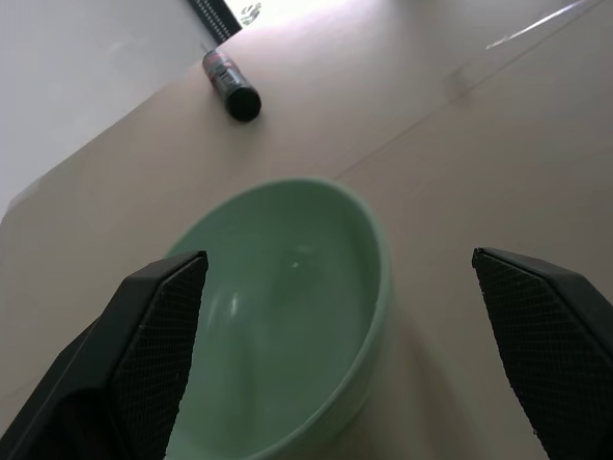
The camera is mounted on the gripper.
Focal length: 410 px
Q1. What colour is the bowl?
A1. The bowl is pale green.

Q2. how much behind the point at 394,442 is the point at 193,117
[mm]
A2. 359 mm

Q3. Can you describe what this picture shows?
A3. Two dark gripper fingers frame a rounded, open container on a table, with a small cylindrical object lying further back.

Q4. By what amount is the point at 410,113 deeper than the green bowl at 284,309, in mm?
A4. 78 mm

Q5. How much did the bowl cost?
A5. I can't tell the bowl's price from this photo.

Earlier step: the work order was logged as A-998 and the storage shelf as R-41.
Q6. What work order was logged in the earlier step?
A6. Work order A-998.

